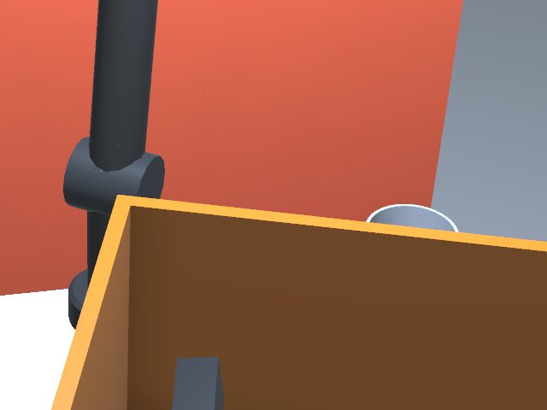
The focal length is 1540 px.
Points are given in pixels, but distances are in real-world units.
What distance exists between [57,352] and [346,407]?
26.9cm

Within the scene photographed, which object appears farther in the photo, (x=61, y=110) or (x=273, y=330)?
(x=61, y=110)

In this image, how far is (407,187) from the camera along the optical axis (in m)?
1.783

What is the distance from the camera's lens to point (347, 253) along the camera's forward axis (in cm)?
117.8

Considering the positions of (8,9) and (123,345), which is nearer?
(123,345)

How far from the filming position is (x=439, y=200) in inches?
115.88

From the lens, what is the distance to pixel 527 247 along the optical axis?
1.162 meters

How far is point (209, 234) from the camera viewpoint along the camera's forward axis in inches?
46.46

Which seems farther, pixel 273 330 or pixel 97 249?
pixel 97 249

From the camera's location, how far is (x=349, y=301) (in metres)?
1.205

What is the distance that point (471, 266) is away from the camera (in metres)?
1.174

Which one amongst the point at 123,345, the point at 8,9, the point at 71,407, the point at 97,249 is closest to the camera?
the point at 71,407

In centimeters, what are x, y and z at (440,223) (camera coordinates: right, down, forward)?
(15.4, 1.7, 142.1)

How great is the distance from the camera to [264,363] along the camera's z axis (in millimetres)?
1250

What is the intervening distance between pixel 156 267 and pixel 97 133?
5.54 inches

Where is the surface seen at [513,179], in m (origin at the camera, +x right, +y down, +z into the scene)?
(0.470, -0.049, 3.018)

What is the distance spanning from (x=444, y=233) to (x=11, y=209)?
0.645 metres

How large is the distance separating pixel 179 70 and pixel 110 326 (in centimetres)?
53.2

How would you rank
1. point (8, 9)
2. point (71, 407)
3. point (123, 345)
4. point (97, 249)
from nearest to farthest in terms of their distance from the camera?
1. point (71, 407)
2. point (123, 345)
3. point (97, 249)
4. point (8, 9)

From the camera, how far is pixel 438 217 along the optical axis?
4.658 feet

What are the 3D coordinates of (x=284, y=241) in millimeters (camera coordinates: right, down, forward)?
(8, 28, 1177)

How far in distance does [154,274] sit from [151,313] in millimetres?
39

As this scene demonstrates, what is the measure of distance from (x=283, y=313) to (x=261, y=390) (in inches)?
3.34
